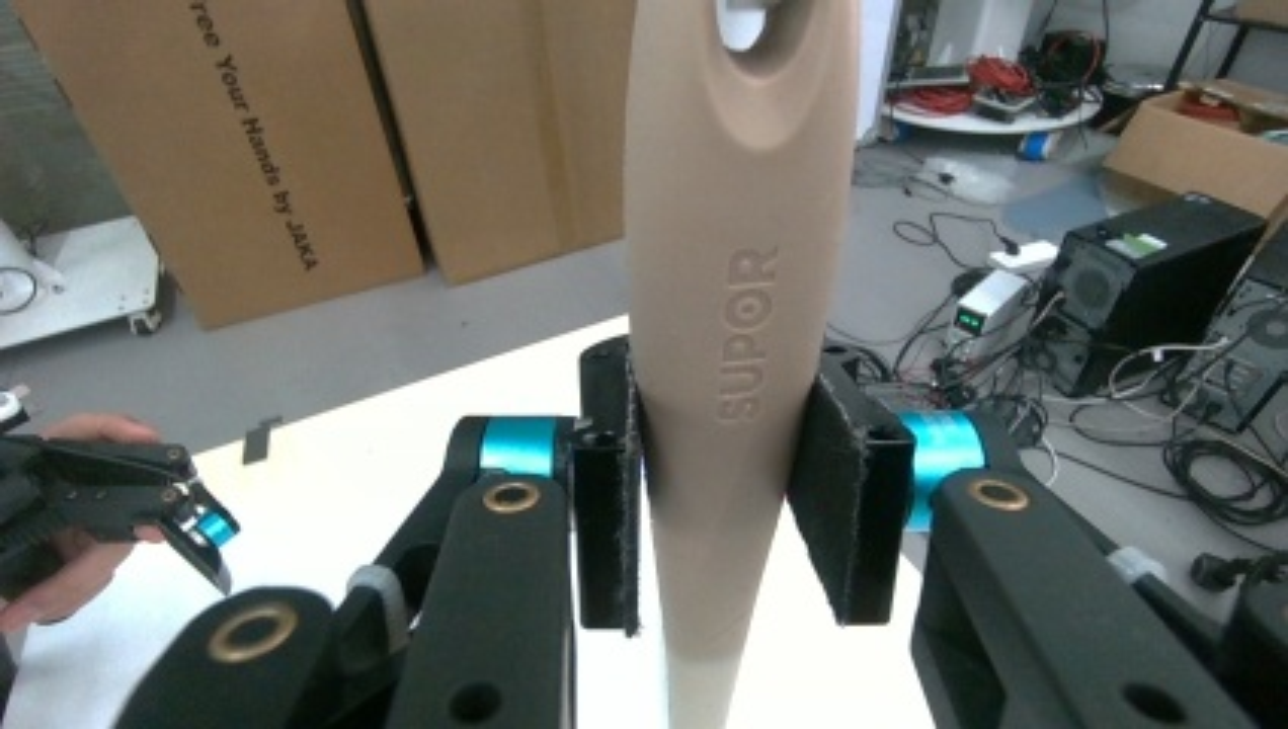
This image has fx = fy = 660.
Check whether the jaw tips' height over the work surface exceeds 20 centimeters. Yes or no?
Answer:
Yes
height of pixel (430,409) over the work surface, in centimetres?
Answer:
Its height is 0.0 centimeters.
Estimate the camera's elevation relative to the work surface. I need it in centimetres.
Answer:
It's 42.0 centimeters up.
